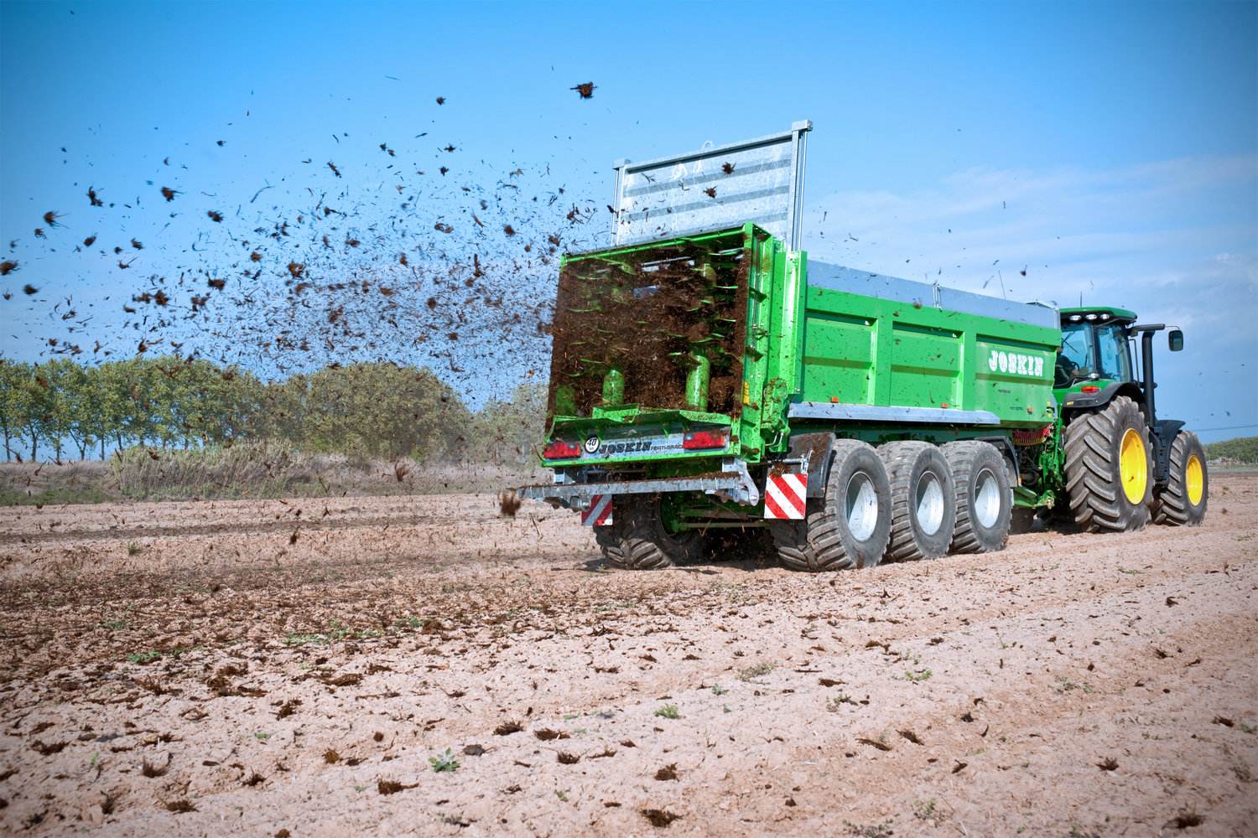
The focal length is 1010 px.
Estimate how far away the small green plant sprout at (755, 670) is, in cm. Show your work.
Edges: (739, 677), (774, 664)
Real span ~ 19.4 cm
Apparent span = sqrt((774 - 739)**2 + (677 - 664)**2) = 37 px
Distance from the camera = focal length * real span / apparent span = 1010 * 19.4 / 37 = 529.6 cm
